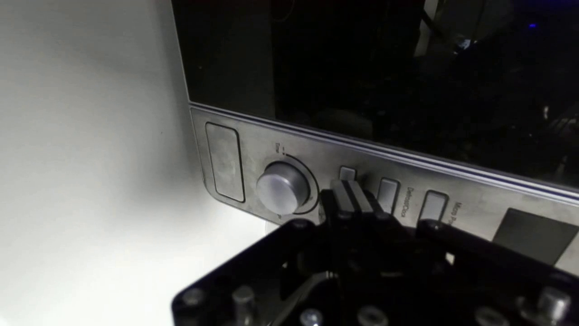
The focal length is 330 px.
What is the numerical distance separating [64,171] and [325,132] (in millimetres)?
127

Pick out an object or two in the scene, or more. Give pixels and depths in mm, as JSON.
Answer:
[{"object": "small button", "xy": [347, 173], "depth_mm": 166}, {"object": "round knob", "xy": [281, 188], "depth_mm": 185}]

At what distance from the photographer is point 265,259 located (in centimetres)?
10.1

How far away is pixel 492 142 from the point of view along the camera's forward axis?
4.93 inches

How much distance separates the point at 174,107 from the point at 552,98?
0.189 meters

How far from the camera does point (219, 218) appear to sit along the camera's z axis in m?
0.287

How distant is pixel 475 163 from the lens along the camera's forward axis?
132 millimetres

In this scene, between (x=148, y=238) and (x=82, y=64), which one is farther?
(x=148, y=238)

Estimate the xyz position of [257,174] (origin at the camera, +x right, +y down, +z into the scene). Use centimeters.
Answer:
(-2.1, 0.6, 20.3)

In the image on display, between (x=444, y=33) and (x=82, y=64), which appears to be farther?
(x=82, y=64)

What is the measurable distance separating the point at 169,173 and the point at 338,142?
0.396ft

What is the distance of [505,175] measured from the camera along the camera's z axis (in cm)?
12.8

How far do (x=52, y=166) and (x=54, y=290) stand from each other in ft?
0.222

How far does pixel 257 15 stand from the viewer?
0.151 metres

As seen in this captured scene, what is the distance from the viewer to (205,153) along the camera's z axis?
22.1 centimetres

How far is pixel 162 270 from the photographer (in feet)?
0.791

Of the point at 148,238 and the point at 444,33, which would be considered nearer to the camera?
the point at 444,33

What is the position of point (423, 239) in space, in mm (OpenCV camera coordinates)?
(44, 25, 110)
